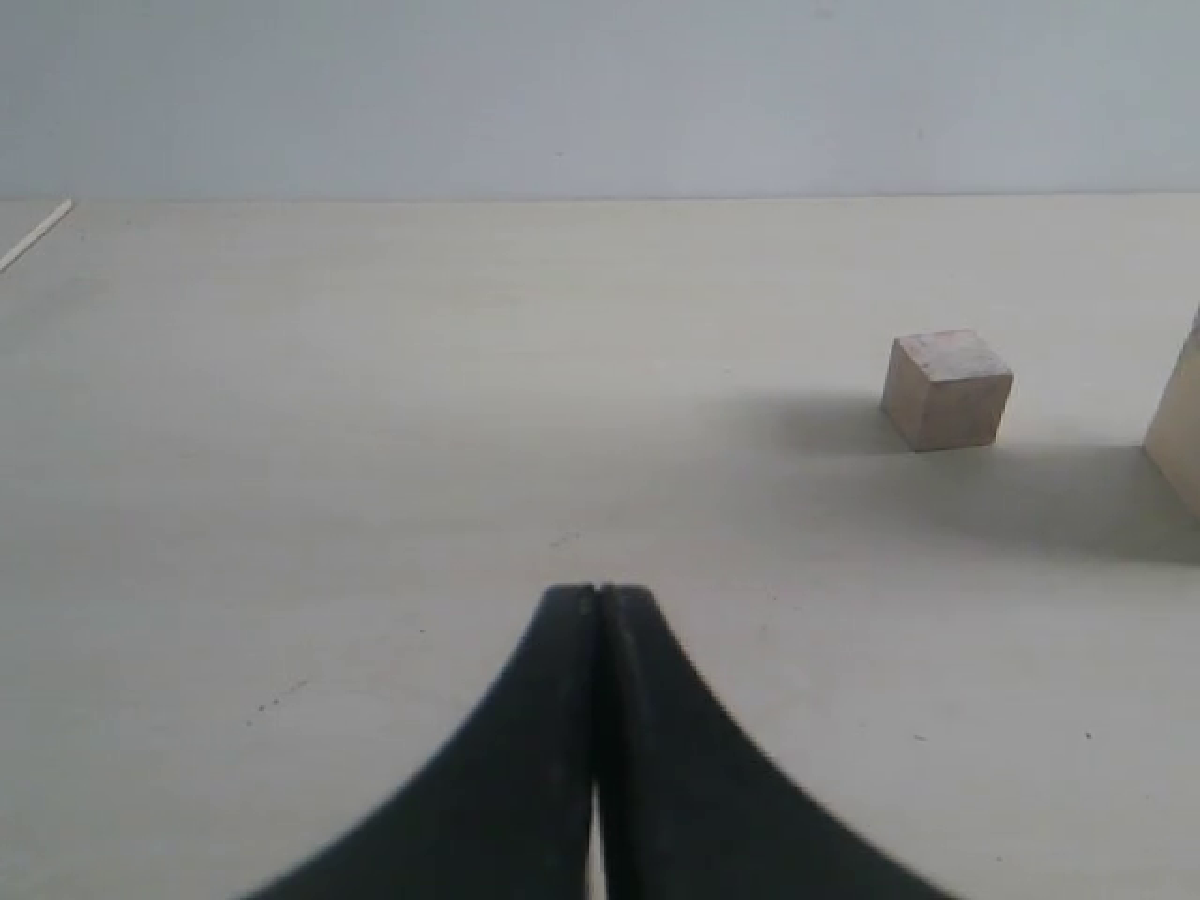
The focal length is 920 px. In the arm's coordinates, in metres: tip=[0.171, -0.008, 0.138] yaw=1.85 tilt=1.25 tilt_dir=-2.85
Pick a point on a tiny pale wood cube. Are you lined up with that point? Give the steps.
Tiny pale wood cube: at (947, 385)
Going straight down, the gripper lands: below the picture
Error right in the picture ~ 0.150 m
Error up in the picture ~ 0.251 m
Picture right, in the arm's axes = (cos(yaw), sin(yaw)) = (cos(1.85), sin(1.85)) = (-0.276, 0.961)
Picture up, in the arm's axes = (-sin(yaw), cos(yaw)) = (-0.961, -0.276)
Move = error right * picture right + error up * picture up = 0.150 * (-0.276, 0.961) + 0.251 * (-0.961, -0.276) = (-0.283, 0.075) m
New position = tip + move = (0.171, -0.008) + (-0.283, 0.075) = (-0.112, 0.067) m
Distance to move = sqrt((-0.283)**2 + 0.075**2) = 0.293 m
Lined up (within 0.02 m)? 0.293 >= 0.02, so no
